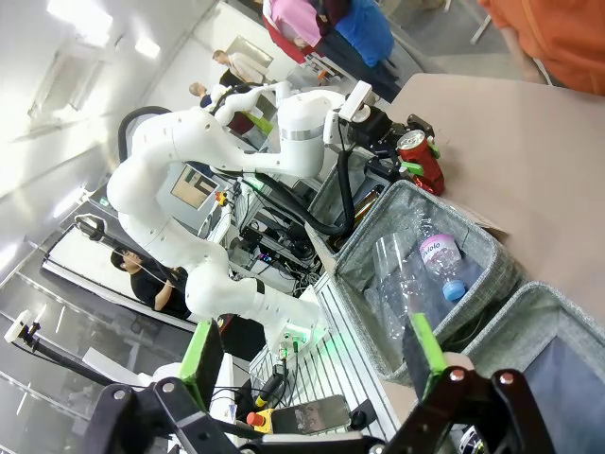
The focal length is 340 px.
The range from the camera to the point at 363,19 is 170.3 centimetres.
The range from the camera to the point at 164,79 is 476.6 centimetres.
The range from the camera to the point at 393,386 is 48.8 centimetres.
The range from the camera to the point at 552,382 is 28.2 centimetres.
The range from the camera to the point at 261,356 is 114.9 centimetres.
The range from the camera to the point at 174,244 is 78.5 centimetres.
